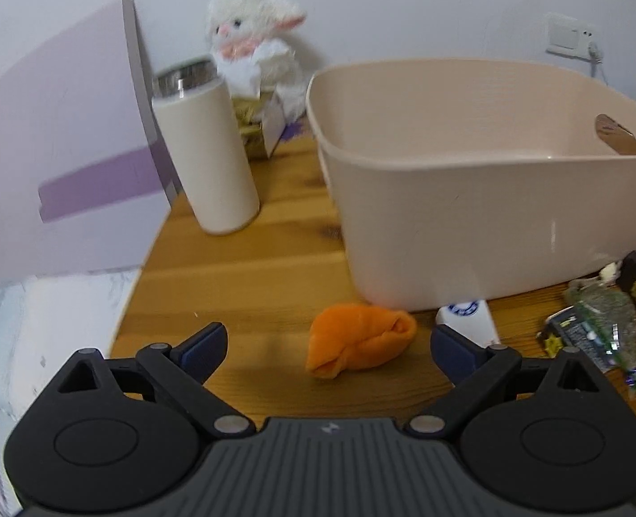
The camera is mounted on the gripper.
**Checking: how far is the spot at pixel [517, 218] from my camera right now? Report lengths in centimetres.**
Approx. 14.1 centimetres

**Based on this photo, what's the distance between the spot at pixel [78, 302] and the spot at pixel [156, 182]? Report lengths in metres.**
Approx. 0.363 metres

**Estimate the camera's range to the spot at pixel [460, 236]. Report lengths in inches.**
Approx. 5.9 inches

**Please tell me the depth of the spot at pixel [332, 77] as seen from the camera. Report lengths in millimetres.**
Approx. 261 millimetres

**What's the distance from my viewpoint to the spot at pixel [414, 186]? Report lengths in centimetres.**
Approx. 12.9 centimetres

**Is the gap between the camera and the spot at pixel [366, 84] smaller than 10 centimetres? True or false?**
False

